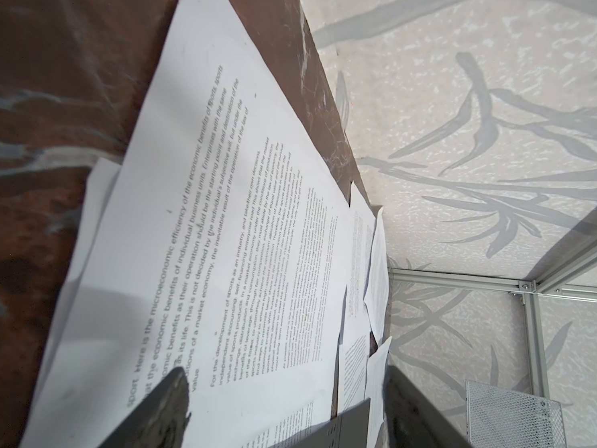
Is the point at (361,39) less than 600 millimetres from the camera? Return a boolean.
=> true
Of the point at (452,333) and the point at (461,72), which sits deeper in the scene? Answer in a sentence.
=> The point at (452,333) sits farther back.
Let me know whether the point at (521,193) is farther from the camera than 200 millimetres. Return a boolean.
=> true
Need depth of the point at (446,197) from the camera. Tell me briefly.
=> 517 millimetres, roughly.
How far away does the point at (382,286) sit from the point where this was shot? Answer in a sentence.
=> The point at (382,286) sits about 687 millimetres away.
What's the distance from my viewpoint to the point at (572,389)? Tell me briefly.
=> 712 millimetres from the camera.
